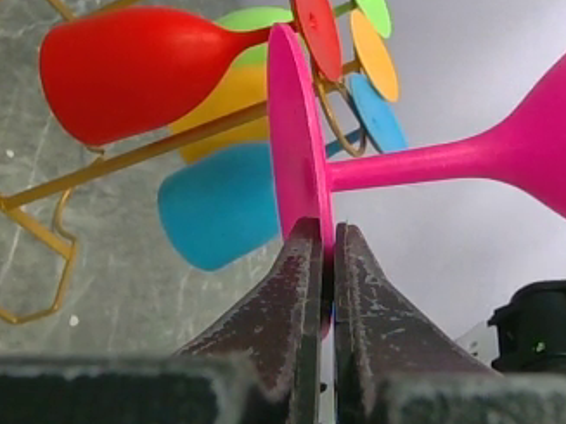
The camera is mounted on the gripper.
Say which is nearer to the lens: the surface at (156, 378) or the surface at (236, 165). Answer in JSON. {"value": "surface at (156, 378)"}
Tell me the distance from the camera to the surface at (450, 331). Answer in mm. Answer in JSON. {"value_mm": 928}
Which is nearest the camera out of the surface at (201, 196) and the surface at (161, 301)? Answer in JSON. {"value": "surface at (201, 196)"}
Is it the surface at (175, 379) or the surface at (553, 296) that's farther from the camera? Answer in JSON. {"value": "surface at (553, 296)"}
